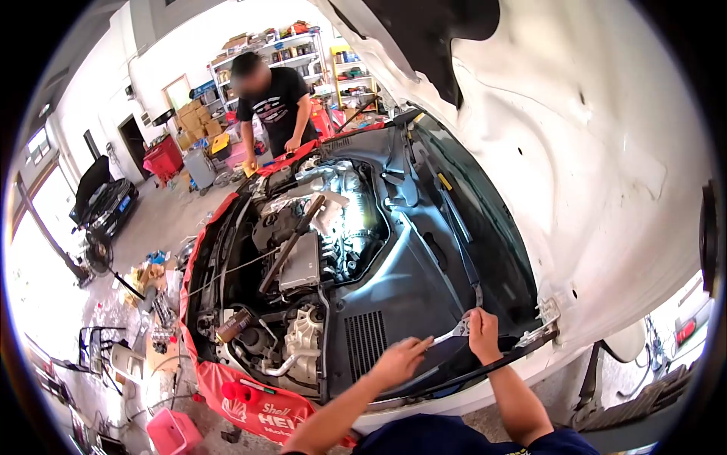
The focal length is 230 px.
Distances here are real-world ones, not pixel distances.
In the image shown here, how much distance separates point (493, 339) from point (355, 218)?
673 millimetres

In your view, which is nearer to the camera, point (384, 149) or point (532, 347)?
point (532, 347)

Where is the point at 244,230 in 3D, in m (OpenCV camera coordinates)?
(-0.737, -0.056, 1.322)

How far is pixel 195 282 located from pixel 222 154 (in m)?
3.188

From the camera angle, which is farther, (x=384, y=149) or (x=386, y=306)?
(x=384, y=149)

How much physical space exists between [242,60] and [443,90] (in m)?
1.251

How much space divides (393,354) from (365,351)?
163 mm

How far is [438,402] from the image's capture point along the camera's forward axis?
478 millimetres

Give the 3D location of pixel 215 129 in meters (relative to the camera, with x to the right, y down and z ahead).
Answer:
(-2.926, -2.171, 3.559)

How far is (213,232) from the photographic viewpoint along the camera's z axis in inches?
49.04

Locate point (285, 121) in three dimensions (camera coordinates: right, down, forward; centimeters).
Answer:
(-56.5, -86.6, 148.9)

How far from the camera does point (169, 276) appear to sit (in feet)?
6.268

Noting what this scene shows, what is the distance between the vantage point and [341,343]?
2.083 ft

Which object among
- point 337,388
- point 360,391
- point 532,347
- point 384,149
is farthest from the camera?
point 384,149

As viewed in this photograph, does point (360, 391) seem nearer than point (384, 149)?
Yes

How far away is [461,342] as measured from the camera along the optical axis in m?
0.566

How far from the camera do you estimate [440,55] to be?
1.225ft

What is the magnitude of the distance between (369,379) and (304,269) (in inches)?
18.95

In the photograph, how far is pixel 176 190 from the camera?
3.763 meters

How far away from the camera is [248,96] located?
4.234ft

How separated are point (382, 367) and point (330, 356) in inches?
8.80

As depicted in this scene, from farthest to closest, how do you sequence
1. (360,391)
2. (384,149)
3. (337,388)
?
(384,149) → (337,388) → (360,391)

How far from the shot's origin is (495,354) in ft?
1.291
